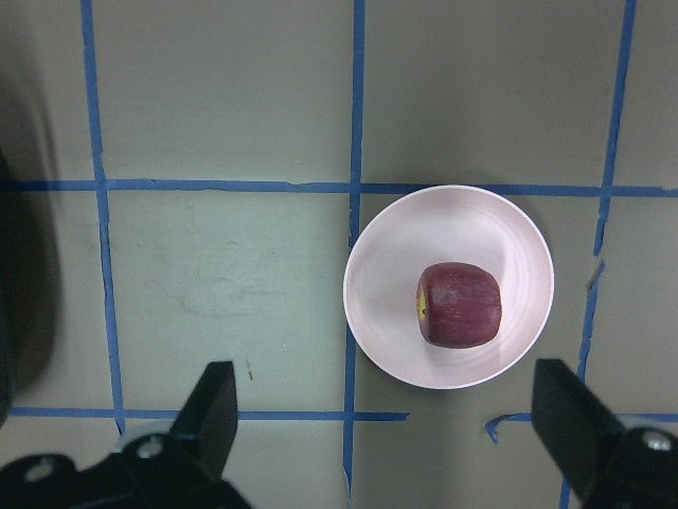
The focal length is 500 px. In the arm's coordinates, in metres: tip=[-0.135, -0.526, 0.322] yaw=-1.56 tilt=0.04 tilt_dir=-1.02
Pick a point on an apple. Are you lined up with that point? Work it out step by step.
Apple: pixel (458, 294)
Where the gripper would land: (356, 230)
Gap right in the image: about 0.082 m
Gap up in the image: about -0.043 m
Image right, in the arm's axes = (cos(yaw), sin(yaw)) = (cos(-1.56), sin(-1.56)) = (0.011, -1.000)
Image up, in the arm's axes = (-sin(yaw), cos(yaw)) = (1.000, 0.011)
Move = gap right * image right + gap up * image up = 0.082 * (0.011, -1.000) + (-0.043) * (1.000, 0.011) = (-0.042, -0.082) m
Target = tip + move = (-0.135, -0.526) + (-0.042, -0.082) = (-0.177, -0.608) m
Length of the move = sqrt((-0.042)^2 + (-0.082)^2) = 0.092 m
Lined up (within 0.02 m)? 0.092 >= 0.02, so no
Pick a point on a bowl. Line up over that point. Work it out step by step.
Bowl: pixel (441, 223)
Where the gripper would land: (356, 230)
Gap right in the image: about 0.080 m
Gap up in the image: about 0.006 m
Image right, in the arm's axes = (cos(yaw), sin(yaw)) = (cos(-1.56), sin(-1.56)) = (0.011, -1.000)
Image up, in the arm's axes = (-sin(yaw), cos(yaw)) = (1.000, 0.011)
Move = gap right * image right + gap up * image up = 0.080 * (0.011, -1.000) + 0.006 * (1.000, 0.011) = (0.007, -0.080) m
Target = tip + move = (-0.135, -0.526) + (0.007, -0.080) = (-0.128, -0.606) m
Length of the move = sqrt(0.007^2 + (-0.080)^2) = 0.080 m
Lined up before moving (within 0.02 m)? 0.080 >= 0.02, so no
